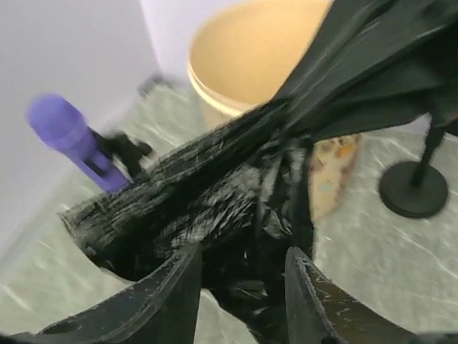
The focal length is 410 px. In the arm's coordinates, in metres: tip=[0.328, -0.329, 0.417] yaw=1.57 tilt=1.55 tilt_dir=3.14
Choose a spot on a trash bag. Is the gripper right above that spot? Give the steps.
Trash bag: at (422, 29)
Where the gripper would land: (243, 258)
Offset right in the image ≈ 0.060 m
Offset up in the image ≈ 0.042 m
Image right, in the arm's axes = (cos(yaw), sin(yaw)) = (cos(1.57), sin(1.57)) = (0.001, 1.000)
Image up, in the arm's axes = (-sin(yaw), cos(yaw)) = (-1.000, 0.001)
Move = offset right * image right + offset up * image up = 0.060 * (0.001, 1.000) + 0.042 * (-1.000, 0.001) = (-0.042, 0.060) m
Target = tip + move = (0.328, -0.329) + (-0.042, 0.060) = (0.286, -0.269) m
Distance to move = sqrt((-0.042)^2 + 0.060^2) = 0.073 m
Lined up (within 0.02 m)? 0.073 >= 0.02, so no
